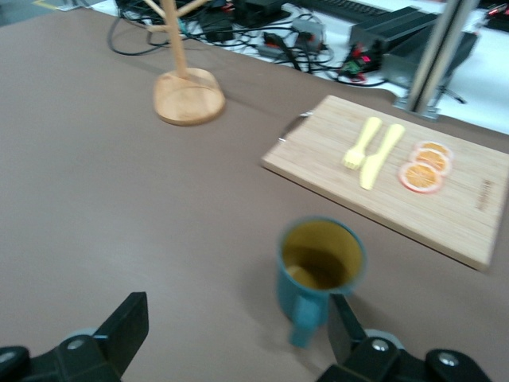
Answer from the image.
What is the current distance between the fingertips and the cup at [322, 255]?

approximately 20.9 centimeters

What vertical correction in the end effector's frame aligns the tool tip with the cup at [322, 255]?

2.4 centimeters down

